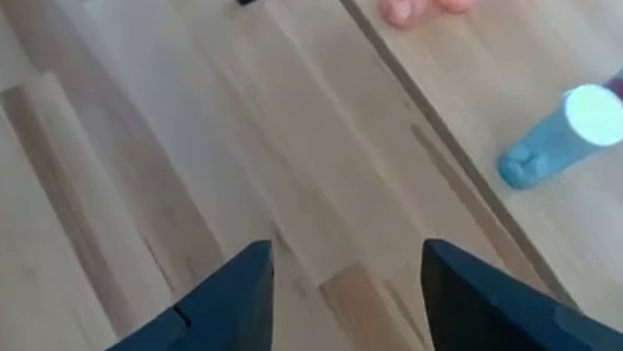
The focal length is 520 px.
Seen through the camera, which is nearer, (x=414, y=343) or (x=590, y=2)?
(x=590, y=2)

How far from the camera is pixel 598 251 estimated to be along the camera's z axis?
0.811 feet

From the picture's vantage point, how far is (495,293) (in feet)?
0.260

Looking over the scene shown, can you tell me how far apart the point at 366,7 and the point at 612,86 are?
126mm

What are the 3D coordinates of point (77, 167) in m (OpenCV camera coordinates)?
(-0.172, -0.006, 0.374)

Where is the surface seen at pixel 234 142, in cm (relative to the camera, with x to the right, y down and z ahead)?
(-6.0, -2.6, 39.7)

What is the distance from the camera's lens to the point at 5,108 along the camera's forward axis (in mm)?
381

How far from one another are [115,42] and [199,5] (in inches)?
2.99

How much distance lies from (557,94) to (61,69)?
35.1cm

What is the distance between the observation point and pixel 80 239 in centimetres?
35.8

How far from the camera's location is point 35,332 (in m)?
0.335

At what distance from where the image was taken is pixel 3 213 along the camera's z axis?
0.356 metres

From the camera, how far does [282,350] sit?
0.354 metres

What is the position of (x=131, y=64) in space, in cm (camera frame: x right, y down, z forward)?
(-14.4, -8.9, 40.7)

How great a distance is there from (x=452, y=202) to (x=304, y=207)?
117 mm

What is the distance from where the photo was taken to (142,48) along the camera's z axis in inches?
16.24

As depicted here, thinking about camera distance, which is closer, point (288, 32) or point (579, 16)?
point (579, 16)

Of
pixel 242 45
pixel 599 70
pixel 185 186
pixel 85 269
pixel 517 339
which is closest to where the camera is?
pixel 517 339

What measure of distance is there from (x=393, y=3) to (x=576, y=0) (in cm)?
11.7

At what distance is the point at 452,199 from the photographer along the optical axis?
40.7 centimetres

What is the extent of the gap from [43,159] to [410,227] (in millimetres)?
278

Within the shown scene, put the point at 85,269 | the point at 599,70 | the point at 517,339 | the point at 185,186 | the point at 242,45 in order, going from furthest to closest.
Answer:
the point at 242,45 > the point at 185,186 > the point at 85,269 > the point at 599,70 > the point at 517,339

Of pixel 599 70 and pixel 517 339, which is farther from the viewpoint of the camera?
pixel 599 70
